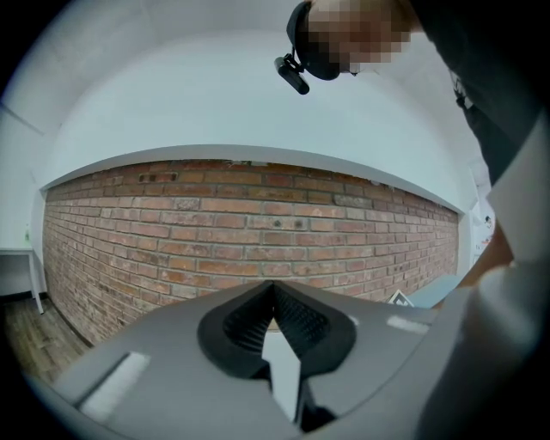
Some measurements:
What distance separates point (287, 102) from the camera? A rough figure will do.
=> 0.39 meters
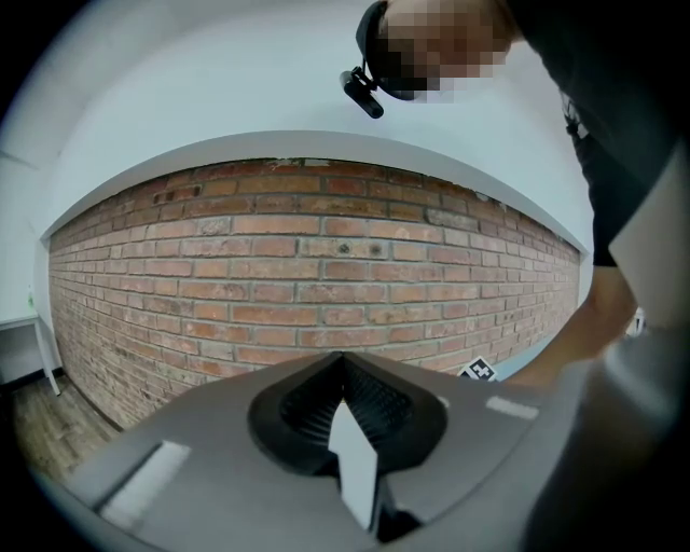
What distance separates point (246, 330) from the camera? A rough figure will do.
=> 0.37 meters
